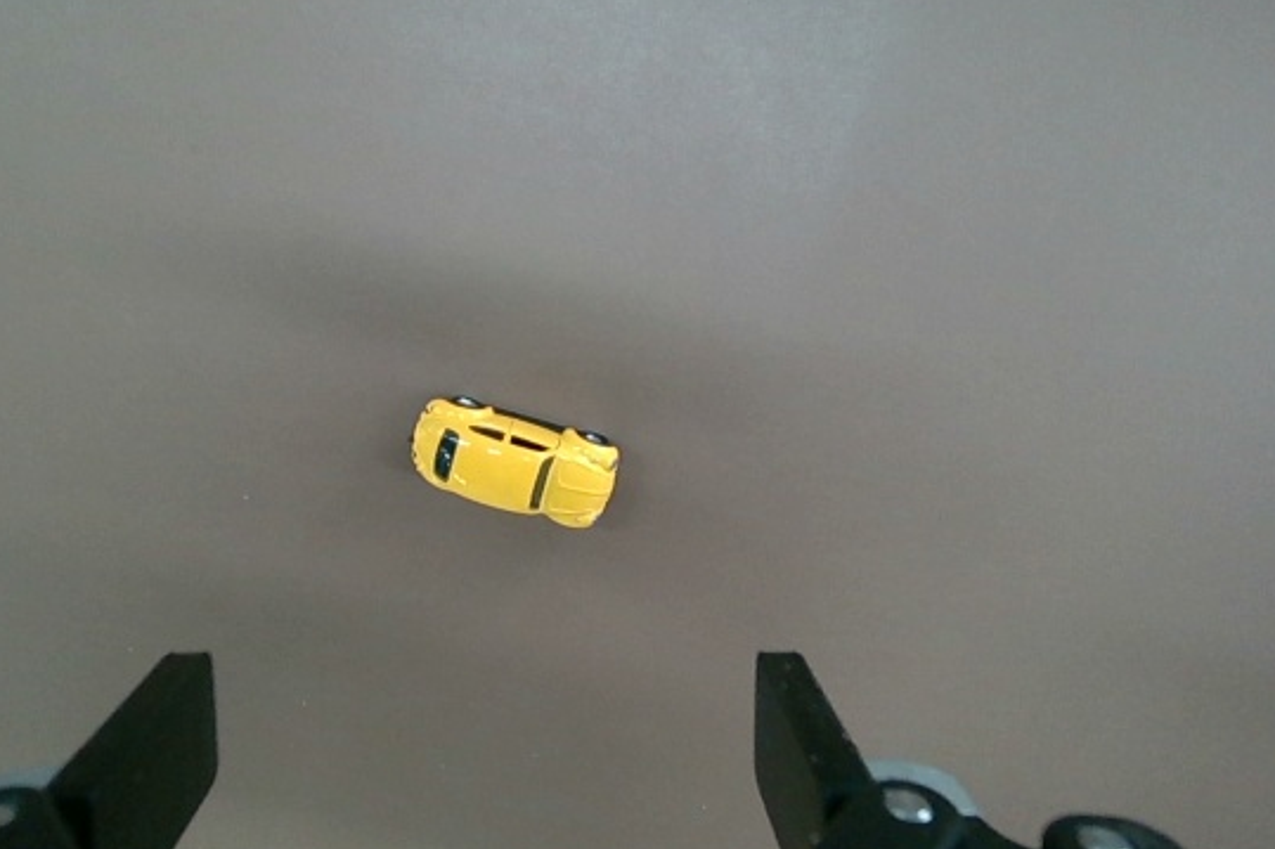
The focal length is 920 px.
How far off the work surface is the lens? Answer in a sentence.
It's 18.4 inches up.

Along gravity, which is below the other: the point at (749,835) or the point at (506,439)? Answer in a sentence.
The point at (749,835) is lower.

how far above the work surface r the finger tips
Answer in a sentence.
The tips are 12.4 inches up.

